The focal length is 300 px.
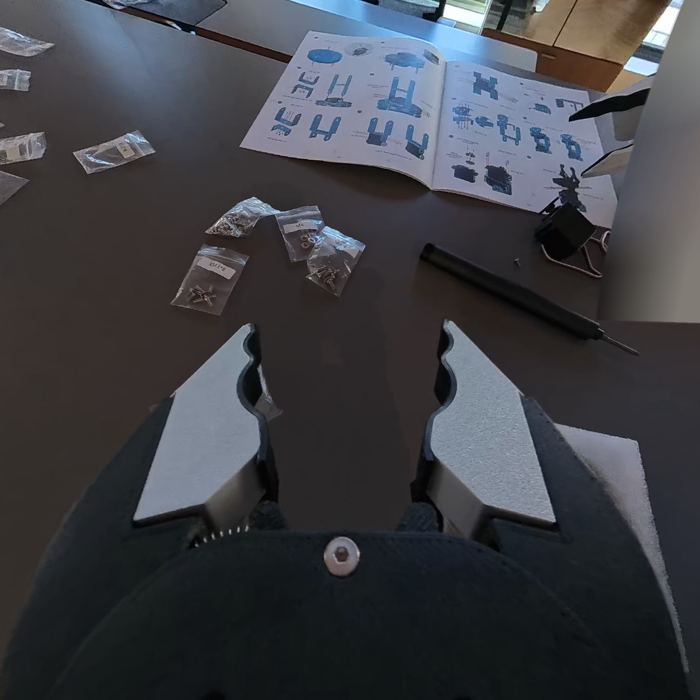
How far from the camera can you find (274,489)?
18.0cm

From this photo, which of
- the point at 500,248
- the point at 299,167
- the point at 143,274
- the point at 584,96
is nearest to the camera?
the point at 143,274

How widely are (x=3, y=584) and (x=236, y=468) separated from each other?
19.6cm

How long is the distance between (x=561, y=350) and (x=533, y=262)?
92 millimetres

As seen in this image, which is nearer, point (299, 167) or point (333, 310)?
point (333, 310)

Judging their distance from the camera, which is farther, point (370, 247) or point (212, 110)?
point (212, 110)

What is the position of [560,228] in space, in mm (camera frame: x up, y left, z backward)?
(111, -192, -270)

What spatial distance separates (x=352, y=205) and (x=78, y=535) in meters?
0.30

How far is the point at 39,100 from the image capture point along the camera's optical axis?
0.31 m

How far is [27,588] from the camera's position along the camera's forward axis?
0.15 m

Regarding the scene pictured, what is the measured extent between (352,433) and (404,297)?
12.1 centimetres

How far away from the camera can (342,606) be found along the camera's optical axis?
0.147 feet

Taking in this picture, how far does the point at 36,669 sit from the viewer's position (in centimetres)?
4.3

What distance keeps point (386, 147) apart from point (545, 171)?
189mm

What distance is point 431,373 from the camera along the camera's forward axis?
22.5 centimetres

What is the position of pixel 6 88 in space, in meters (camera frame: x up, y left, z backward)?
(0.275, 0.360, -0.314)

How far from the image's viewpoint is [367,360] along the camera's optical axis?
22.4cm

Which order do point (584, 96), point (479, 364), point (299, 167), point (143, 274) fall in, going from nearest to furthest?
point (479, 364), point (143, 274), point (299, 167), point (584, 96)

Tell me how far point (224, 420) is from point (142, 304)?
0.647ft

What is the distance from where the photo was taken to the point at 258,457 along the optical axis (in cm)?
7.2

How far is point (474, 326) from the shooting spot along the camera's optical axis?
0.807 feet

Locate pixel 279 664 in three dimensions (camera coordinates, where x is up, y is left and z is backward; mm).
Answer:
(-42, 9, -40)
